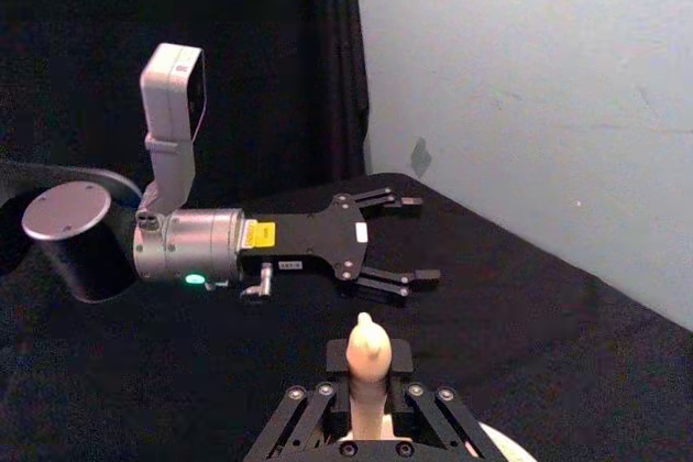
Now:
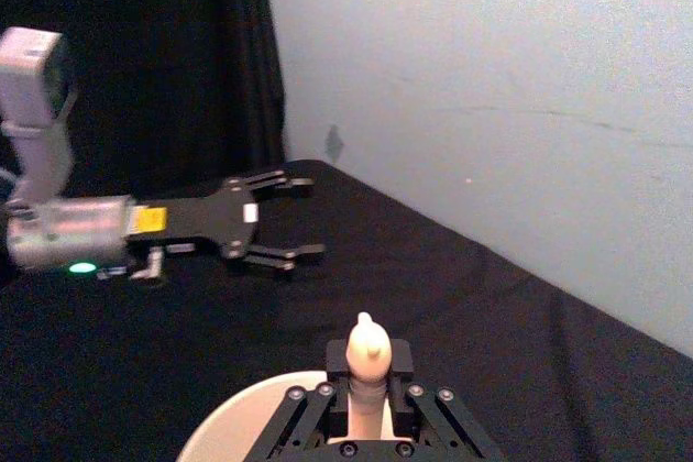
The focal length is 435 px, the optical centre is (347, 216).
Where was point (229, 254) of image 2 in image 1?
[342, 275]
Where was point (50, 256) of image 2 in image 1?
[169, 267]
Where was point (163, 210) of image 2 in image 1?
[273, 225]
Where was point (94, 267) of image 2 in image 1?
[204, 279]
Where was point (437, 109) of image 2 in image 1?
[545, 125]
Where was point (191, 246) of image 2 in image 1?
[300, 264]
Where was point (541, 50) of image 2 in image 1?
[688, 63]
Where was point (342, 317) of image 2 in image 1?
[441, 344]
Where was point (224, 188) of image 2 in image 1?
[333, 205]
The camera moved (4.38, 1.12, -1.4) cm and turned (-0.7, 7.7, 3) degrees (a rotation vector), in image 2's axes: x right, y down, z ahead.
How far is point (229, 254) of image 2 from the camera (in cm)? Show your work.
Match in image 1: (342, 275)
Lens distortion: small
Without the rotation = (342, 275) rotated by (0.7, -7.7, -3) degrees = (286, 272)
Shift in x = 286 - 229 = 57 px
Pixels from centre = 286 - 347 = -61 px
Depth = (focal length × move right - pixels from centre × move ahead) / shift = (435 × 4.38 - (-61) × (-1.4)) / 57 = (1905.3 - 85.4) / 57 = 1819.9 / 57 = 31.9 cm
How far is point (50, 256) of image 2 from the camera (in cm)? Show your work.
Match in image 1: (169, 267)
Lens distortion: small
Without the rotation = (169, 267) rotated by (0.7, -7.7, -3) degrees = (100, 276)
Shift in x = 100 - 50 = 50 px
Pixels from centre = 100 - 347 = -247 px
Depth = (focal length × move right - pixels from centre × move ahead) / shift = (435 × 4.38 - (-247) × (-1.4)) / 50 = (1905.3 - 345.8) / 50 = 1559.5 / 50 = 31.2 cm
